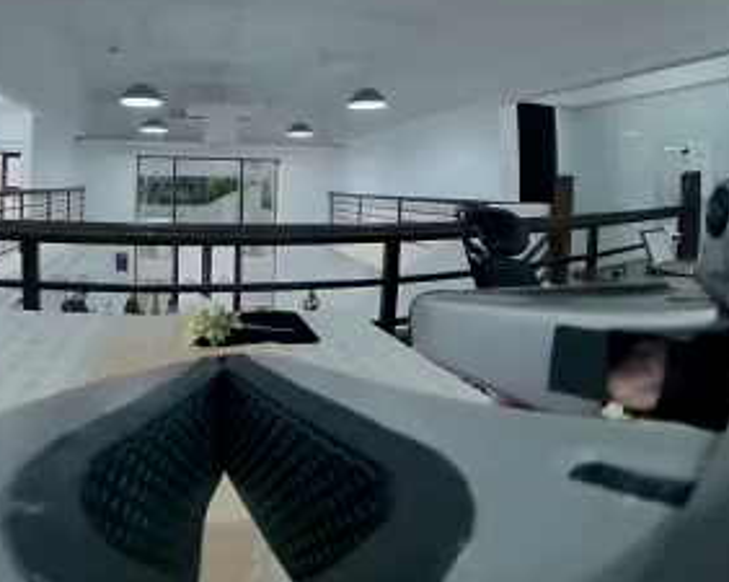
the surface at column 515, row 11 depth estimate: 3.96 metres
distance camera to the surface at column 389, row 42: 5.08 metres
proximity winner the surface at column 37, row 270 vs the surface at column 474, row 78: the surface at column 37, row 270
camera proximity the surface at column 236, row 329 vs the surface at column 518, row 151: the surface at column 236, row 329
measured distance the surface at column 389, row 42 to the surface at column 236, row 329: 5.49 metres
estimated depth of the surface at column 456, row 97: 4.99 metres
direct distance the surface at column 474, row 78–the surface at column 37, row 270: 5.14 metres
